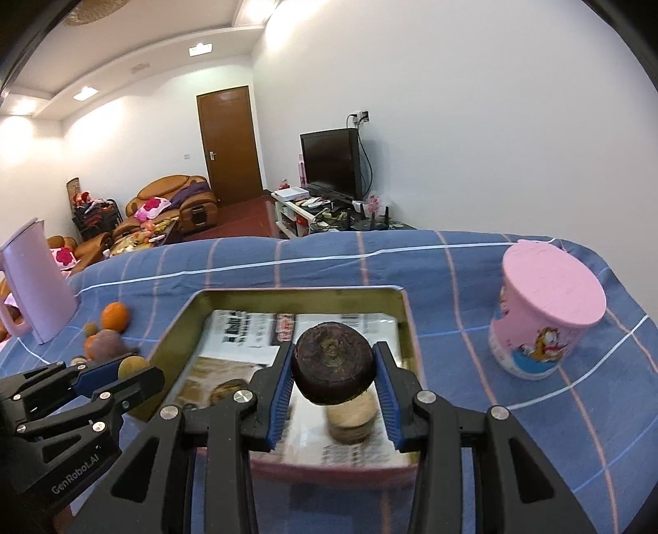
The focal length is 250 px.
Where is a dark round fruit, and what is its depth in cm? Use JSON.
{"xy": [334, 360], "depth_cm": 10.5}
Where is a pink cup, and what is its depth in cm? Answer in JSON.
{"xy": [533, 345], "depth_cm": 13.8}
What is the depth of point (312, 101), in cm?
177.6
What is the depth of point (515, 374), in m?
0.16
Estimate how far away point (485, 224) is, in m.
0.89
